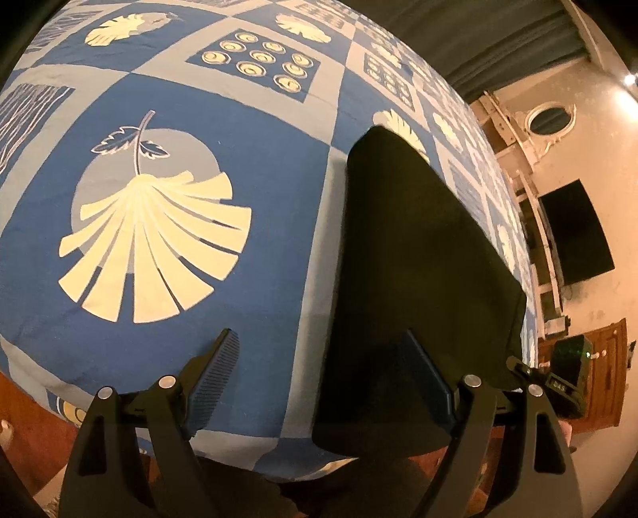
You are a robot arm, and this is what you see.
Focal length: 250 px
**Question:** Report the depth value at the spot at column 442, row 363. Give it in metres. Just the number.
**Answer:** 0.081

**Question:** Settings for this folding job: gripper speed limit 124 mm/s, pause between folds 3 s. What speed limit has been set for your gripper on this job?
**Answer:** 124 mm/s

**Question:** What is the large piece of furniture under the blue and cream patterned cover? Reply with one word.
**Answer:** Bed

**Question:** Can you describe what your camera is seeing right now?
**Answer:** A black piece of fabric lies on a bed with a blue and cream patterned cover, with two black gripper jaws in front and a mirror, a dark screen and wooden furniture in the background.

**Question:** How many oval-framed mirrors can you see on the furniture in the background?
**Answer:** Just one

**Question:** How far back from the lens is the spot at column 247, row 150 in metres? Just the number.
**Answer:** 0.165

